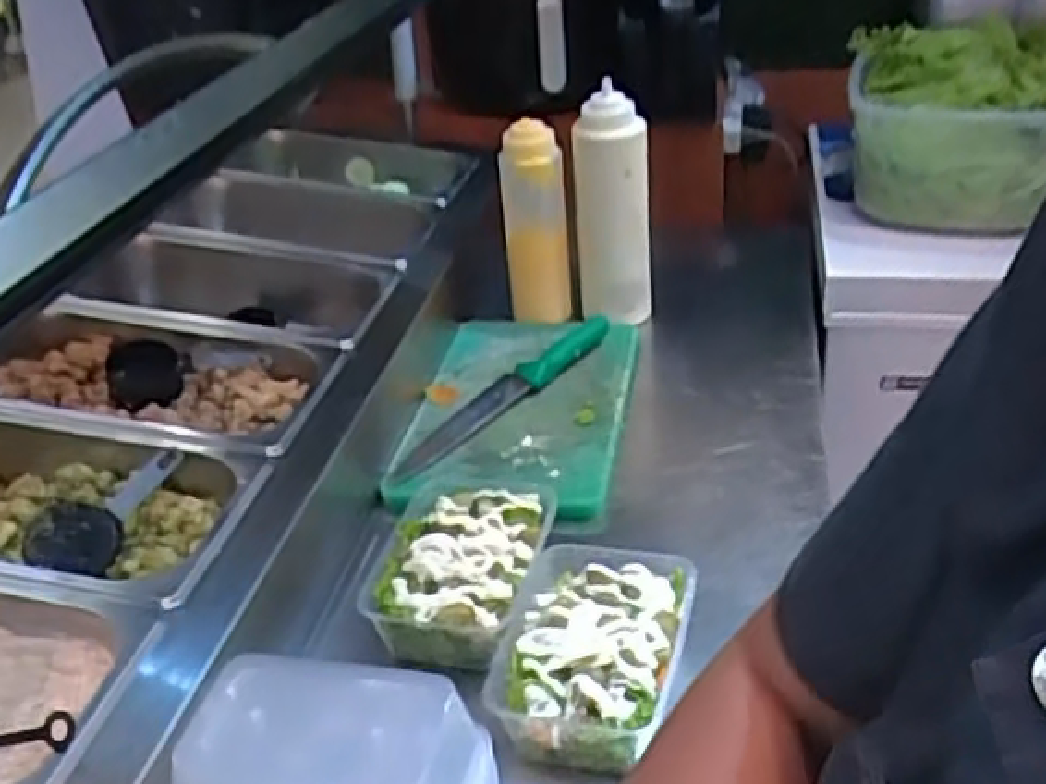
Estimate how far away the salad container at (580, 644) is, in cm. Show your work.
Edges: (615, 547), (556, 766)
Physical span ≈ 15.5 cm
Span in pixels = √((615 - 556)² + (766 - 547)²) = 227 px
Focal length ≈ 1090 px
Depth = focal length · physical span / span in pixels = 1090 · 15.5 / 227 = 74.4 cm
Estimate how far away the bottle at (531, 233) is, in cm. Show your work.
Edges: (527, 117), (542, 322)
Physical span ≈ 22.9 cm
Span in pixels = √((542 - 527)² + (322 - 117)²) = 206 px
Depth = focal length · physical span / span in pixels = 1090 · 22.9 / 206 = 121.2 cm
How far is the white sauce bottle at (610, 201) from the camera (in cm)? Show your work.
Edges: (607, 75), (613, 321)
Physical span ≈ 27.4 cm
Span in pixels = √((613 - 607)² + (321 - 75)²) = 246 px
Depth = focal length · physical span / span in pixels = 1090 · 27.4 / 246 = 121.4 cm
